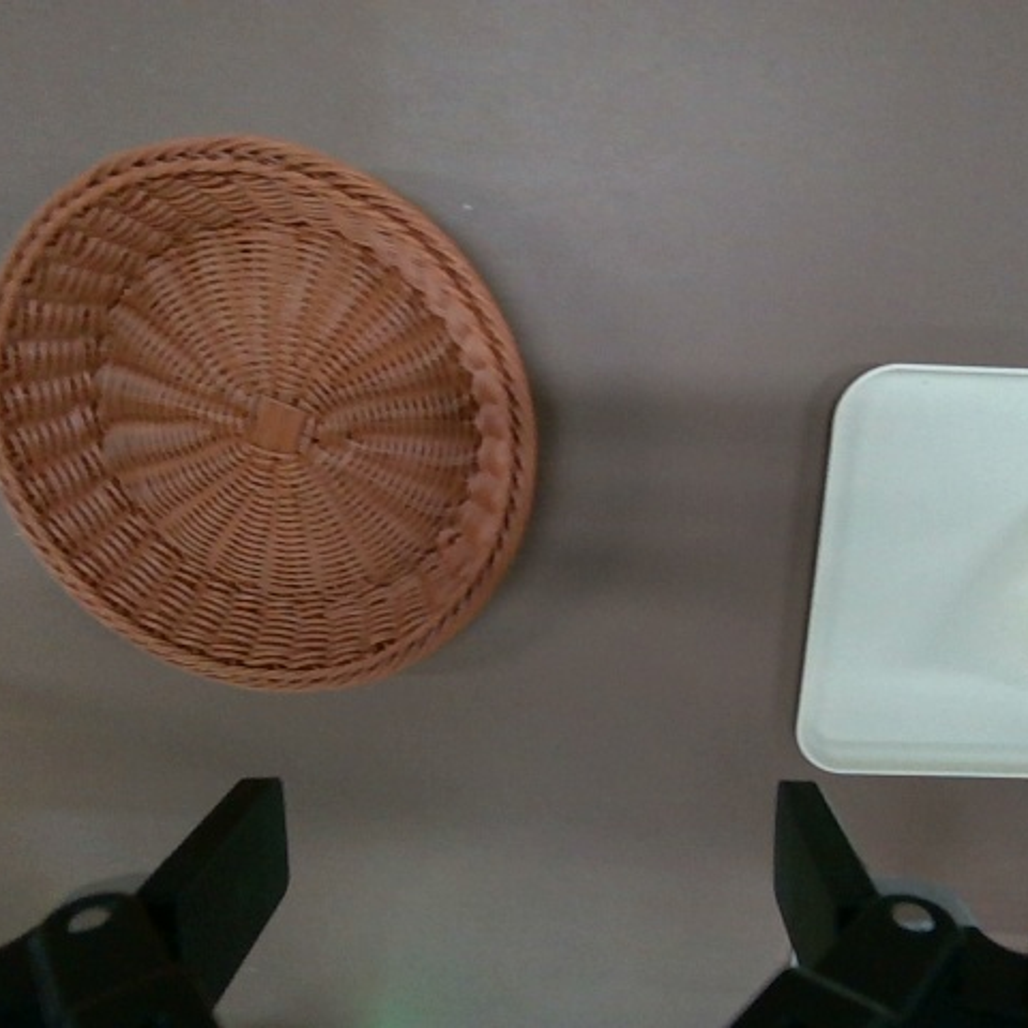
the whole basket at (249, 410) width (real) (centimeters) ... 28.8
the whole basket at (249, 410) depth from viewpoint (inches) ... 18.4
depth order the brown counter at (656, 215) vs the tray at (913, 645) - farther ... tray
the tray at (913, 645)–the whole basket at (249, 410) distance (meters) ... 0.423
